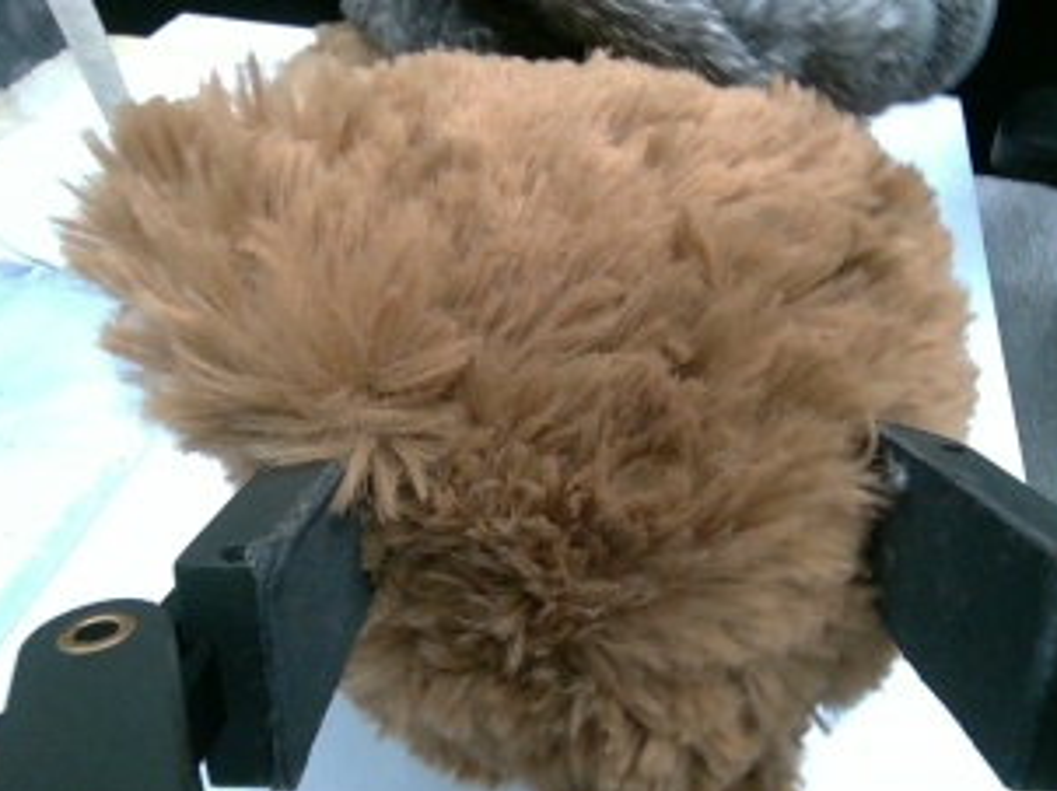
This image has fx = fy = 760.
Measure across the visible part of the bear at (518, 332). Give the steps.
Actual span ≈ 10.1 cm
Opposite edges: (494, 785), (533, 65)
Apparent span = √((533 - 494)² + (785 - 65)²) = 721 px
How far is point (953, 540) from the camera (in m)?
0.081
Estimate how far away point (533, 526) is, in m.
0.086
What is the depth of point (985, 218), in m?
1.435
